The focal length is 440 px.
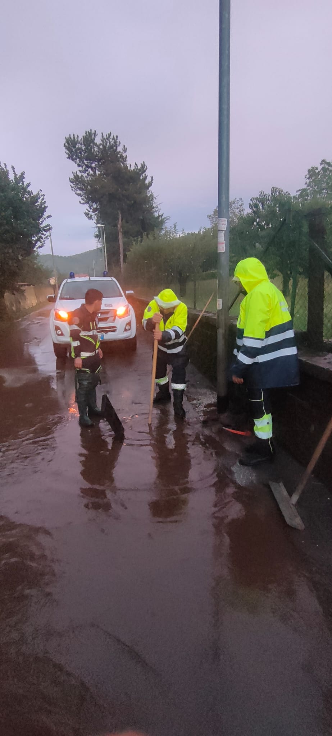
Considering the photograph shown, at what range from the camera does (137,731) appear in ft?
6.05

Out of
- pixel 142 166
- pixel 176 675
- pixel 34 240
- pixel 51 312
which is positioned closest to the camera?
pixel 176 675

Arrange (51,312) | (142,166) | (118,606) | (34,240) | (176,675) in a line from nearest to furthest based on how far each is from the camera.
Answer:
(176,675) → (118,606) → (51,312) → (34,240) → (142,166)

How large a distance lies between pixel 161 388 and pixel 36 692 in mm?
4357

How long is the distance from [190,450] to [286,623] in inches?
91.9

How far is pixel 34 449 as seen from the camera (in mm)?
4832

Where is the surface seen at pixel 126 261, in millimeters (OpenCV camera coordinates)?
(-3114, -8317, 34594)

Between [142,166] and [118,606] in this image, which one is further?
[142,166]

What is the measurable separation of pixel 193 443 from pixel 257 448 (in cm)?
87

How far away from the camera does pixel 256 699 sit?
1.96 metres

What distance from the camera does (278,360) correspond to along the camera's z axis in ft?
12.6

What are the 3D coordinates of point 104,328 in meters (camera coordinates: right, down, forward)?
(-1.24, -0.80, 9.01)

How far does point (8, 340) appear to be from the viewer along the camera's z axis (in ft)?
44.7

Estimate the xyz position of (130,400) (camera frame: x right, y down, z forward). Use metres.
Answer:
(-0.51, 0.47, 6.45)

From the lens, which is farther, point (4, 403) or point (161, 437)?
point (4, 403)

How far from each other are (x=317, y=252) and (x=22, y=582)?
11.6ft

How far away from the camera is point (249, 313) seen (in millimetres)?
3762

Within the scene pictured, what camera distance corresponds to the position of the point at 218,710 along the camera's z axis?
1.92 m

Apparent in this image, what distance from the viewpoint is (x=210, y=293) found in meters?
9.23

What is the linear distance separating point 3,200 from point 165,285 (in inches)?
255

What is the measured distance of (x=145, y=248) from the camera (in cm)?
2198

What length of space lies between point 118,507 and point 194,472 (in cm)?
88

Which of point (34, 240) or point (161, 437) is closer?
point (161, 437)
